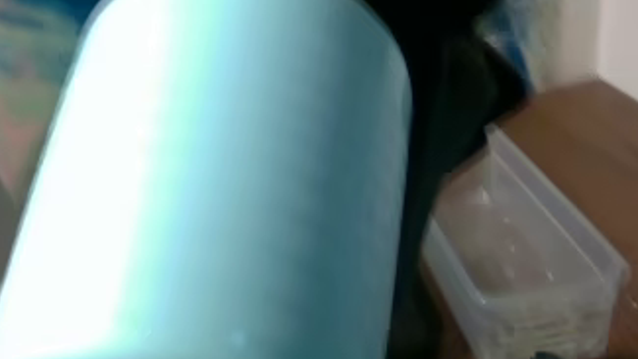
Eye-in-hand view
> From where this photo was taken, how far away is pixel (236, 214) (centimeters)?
8.8 centimeters
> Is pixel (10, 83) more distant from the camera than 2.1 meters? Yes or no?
no
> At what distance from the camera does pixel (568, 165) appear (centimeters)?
87.1 centimeters
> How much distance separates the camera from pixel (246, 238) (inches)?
3.4 inches
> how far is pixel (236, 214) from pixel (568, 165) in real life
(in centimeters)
85.3 centimeters
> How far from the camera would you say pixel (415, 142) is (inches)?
6.2 inches
